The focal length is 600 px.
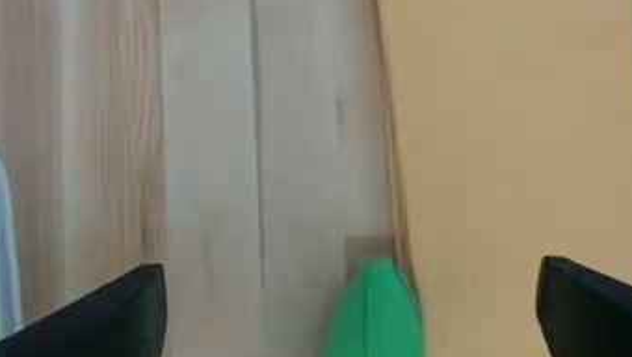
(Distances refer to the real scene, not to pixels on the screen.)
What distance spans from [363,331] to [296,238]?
2.24 inches

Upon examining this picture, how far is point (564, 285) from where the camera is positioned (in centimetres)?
9.9

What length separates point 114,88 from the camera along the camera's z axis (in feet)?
0.878

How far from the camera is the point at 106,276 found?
0.258 metres

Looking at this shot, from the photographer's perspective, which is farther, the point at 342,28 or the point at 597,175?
the point at 597,175

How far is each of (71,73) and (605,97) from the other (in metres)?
0.297

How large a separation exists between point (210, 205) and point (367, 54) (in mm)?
115

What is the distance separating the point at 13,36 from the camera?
0.834 ft

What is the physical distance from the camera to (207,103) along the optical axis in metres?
0.283

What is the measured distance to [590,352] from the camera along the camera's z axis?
3.61 inches

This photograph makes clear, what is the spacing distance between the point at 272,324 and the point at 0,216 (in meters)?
0.132

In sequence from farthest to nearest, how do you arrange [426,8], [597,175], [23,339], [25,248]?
[597,175] → [426,8] → [25,248] → [23,339]

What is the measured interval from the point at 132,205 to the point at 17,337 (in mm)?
196

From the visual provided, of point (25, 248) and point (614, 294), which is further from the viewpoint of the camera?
point (25, 248)

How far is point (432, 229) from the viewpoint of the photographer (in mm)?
308

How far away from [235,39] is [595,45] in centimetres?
21.8

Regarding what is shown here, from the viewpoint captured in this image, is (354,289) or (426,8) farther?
(426,8)

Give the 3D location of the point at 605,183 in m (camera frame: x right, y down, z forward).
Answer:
(0.168, 0.003, 0.356)

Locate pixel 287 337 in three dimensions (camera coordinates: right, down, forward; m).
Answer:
(-0.014, 0.076, 0.285)

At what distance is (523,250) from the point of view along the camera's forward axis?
1.080ft

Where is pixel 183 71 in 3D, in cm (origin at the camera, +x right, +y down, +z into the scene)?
(-6.3, -5.0, 28.0)

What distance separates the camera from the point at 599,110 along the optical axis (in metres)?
0.360

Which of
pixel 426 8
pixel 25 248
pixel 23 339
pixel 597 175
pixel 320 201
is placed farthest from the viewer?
pixel 597 175
